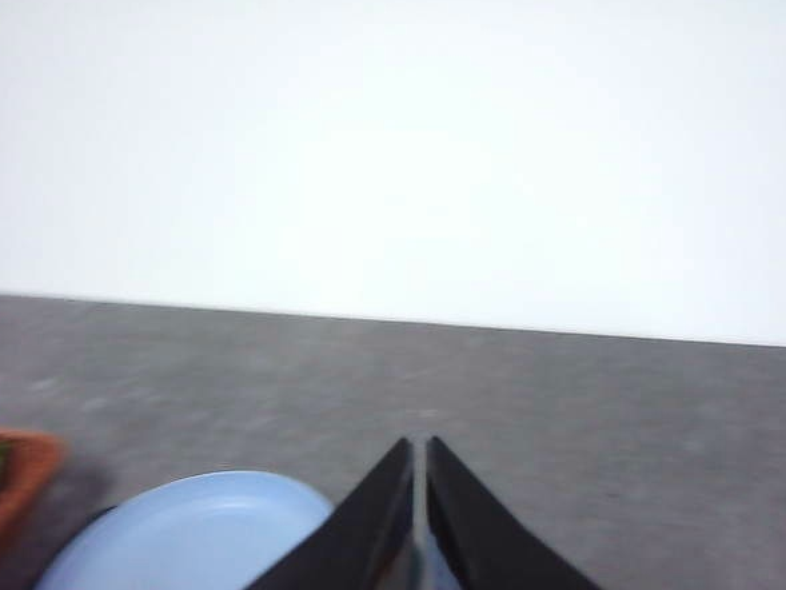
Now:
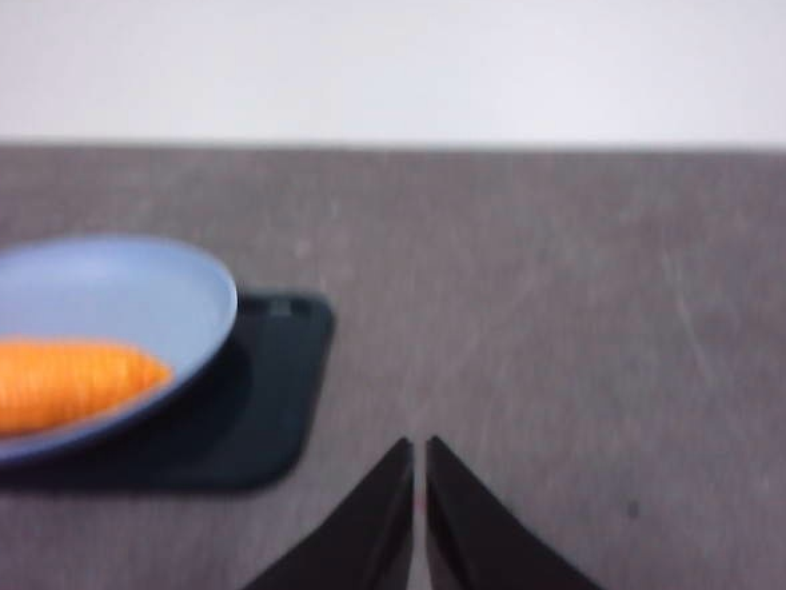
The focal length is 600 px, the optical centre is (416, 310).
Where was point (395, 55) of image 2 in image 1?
[489, 260]
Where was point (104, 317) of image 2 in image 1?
[244, 554]
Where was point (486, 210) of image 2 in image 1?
[566, 430]
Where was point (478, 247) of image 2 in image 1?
[557, 482]
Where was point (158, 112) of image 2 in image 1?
[282, 295]
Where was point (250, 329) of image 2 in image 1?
hidden
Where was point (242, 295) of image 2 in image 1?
hidden
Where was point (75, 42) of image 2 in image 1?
[221, 239]
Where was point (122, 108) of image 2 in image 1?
[253, 291]
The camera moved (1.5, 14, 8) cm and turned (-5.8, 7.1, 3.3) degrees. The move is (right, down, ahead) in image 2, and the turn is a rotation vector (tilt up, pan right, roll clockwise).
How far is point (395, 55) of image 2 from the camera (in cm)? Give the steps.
Same point in image 1: (489, 260)
Lens distortion: small
Without the rotation = (489, 260) rotated by (5.8, -7.1, -3.3) degrees = (410, 197)
Disparity in y = 197 − 55 = 142 px
Pixels from centre = 197 − 310 = -113 px
Depth = (focal length × move down − pixels from centre × move ahead) ÷ disparity = (600 × 14 − (-113) × 8) ÷ 142 = (8400 − (-904)) ÷ 142 = 9304 ÷ 142 = 65.5 cm
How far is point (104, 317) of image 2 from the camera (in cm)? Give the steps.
Same point in image 1: (244, 554)
Lens distortion: small
Without the rotation = (244, 554) rotated by (5.8, -7.1, -3.3) degrees = (181, 506)
Disparity in y = 506 − 317 = 189 px
Pixels from centre = 506 − 310 = 196 px
Depth = (focal length × move down − pixels from centre × move ahead) ÷ disparity = (600 × 14 − 196 × 8) ÷ 189 = (8400 − 1568) ÷ 189 = 6832 ÷ 189 = 36.1 cm
